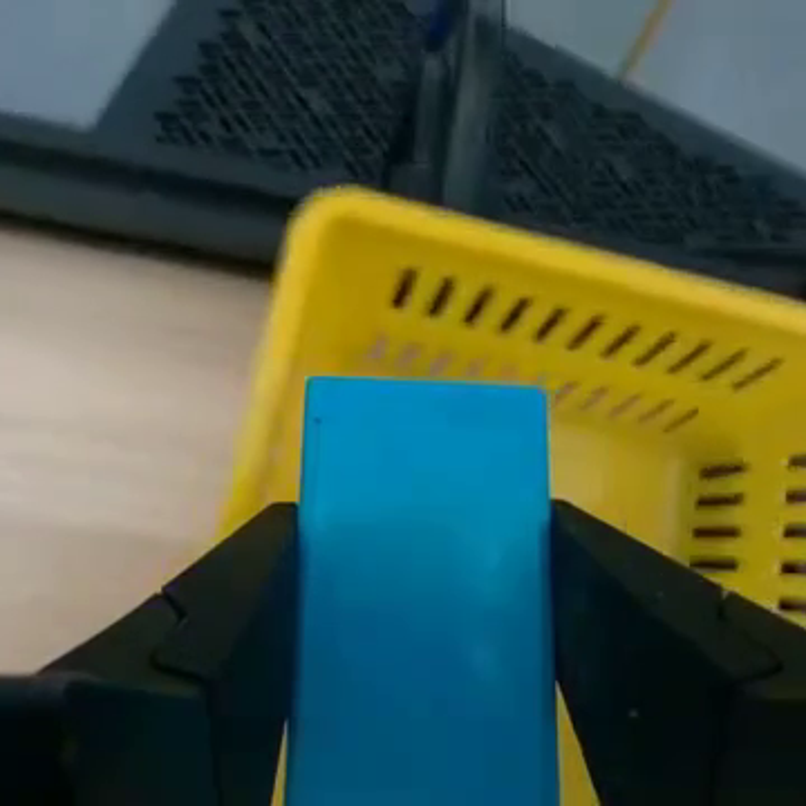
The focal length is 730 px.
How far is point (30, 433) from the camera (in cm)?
16.5
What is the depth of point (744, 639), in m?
0.064
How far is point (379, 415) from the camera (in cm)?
9.8
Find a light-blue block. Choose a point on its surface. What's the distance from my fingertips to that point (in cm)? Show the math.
Where the fingertips would meet: at (415, 530), depth: about 10.9 cm
Light-blue block: at (422, 715), depth: about 8.9 cm
Forward = object depth - fingertip depth = 8.9 - 10.9 = -2.0 cm
Right of the fingertips: about -0.1 cm
Down from the fingertips: about 1.9 cm
Total distance = sqrt(forward^2 + right^2 + down^2) = sqrt((-2.0)^2 + (-0.1)^2 + 1.9^2) = 2.8 cm
